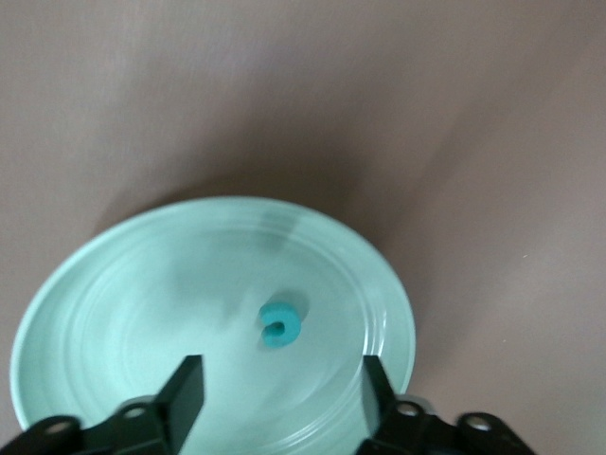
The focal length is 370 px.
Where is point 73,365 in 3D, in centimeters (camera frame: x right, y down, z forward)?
(-11.6, 6.6, 18.1)

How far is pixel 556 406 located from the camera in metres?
0.283

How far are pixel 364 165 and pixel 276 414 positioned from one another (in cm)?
15.7

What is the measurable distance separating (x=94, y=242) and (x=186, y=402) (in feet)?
0.235

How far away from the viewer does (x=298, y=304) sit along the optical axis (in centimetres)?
20.1

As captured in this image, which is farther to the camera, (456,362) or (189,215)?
(456,362)

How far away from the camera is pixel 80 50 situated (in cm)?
14.8

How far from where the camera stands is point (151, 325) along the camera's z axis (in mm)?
188

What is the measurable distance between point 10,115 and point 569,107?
0.900 ft

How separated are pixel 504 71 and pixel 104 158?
0.200 metres

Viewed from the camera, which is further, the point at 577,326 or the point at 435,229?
the point at 577,326

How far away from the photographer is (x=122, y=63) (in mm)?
152

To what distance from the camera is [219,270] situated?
0.608 feet

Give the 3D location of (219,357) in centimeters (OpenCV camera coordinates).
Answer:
(-4.8, 7.0, 20.2)

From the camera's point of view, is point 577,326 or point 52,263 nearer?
point 52,263

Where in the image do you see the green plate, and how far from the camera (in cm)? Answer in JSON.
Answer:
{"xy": [114, 284], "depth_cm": 17.4}

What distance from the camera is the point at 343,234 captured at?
0.172m

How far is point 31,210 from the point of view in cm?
16.3
